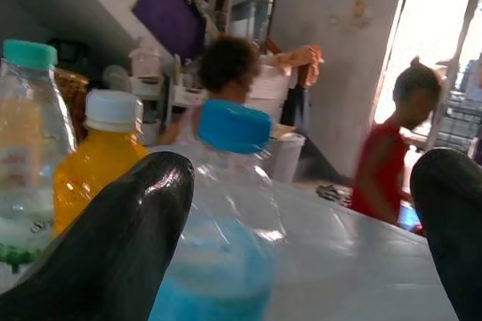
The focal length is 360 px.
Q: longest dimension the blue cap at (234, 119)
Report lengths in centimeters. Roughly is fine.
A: about 3 cm
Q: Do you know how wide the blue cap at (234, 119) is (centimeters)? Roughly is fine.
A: about 2 cm
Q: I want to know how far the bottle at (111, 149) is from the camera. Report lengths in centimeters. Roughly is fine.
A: about 19 cm
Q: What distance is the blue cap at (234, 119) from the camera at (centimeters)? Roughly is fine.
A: about 14 cm
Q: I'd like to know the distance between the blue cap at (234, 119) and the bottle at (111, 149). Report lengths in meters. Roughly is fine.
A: about 0.09 m
